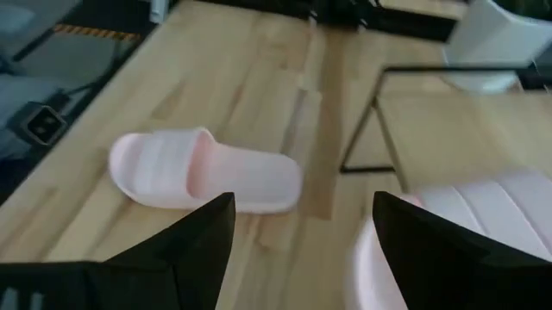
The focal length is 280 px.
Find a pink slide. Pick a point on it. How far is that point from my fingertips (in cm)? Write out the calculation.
Where the fingertips would meet: pixel (308, 203), depth ≈ 10.9 cm
Pink slide: pixel (173, 168), depth ≈ 32.0 cm
Ahead = object depth − fingertip depth = 32.0 − 10.9 = 21.1 cm
Right of the fingertips ≈ -13.4 cm
Down from the fingertips ≈ -0.4 cm
Straight-line distance = √(ahead² + right² + down²) = √(21.1² + (-13.4)² + (-0.4)²) = 25.0 cm
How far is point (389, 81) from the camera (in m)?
0.514
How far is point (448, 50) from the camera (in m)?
0.520
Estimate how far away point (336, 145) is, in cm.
42.4
